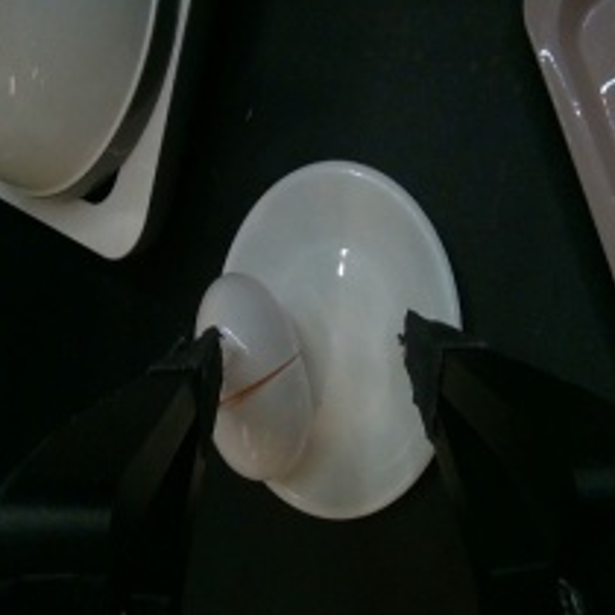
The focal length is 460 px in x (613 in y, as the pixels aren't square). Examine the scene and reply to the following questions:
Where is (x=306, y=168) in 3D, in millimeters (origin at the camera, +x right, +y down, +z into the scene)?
(-1, -41, 178)

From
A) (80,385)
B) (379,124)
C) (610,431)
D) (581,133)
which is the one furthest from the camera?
(80,385)

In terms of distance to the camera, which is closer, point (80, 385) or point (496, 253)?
point (496, 253)

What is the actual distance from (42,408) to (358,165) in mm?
218

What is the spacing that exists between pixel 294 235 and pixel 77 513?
12.4 centimetres

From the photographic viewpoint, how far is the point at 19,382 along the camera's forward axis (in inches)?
10.99

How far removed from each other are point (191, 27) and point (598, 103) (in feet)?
0.461

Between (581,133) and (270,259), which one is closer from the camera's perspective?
(581,133)

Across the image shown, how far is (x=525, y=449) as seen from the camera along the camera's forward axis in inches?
3.38

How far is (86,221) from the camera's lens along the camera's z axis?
193 mm

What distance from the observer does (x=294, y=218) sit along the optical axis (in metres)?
0.181

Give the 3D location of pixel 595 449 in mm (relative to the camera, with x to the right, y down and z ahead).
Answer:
(47, 17, 77)

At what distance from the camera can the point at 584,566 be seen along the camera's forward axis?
0.073 m

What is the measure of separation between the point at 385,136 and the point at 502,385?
3.63 inches

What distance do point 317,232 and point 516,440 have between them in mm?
104

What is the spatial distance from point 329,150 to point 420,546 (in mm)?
112

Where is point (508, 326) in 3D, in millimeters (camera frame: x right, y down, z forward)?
(63, 4, 147)

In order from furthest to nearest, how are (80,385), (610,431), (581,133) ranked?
(80,385) > (581,133) > (610,431)

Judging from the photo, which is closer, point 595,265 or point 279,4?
point 595,265

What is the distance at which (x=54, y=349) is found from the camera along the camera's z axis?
0.861 feet

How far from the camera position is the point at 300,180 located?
0.179 m

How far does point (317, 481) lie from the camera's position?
174 millimetres

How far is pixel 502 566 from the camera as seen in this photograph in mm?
104
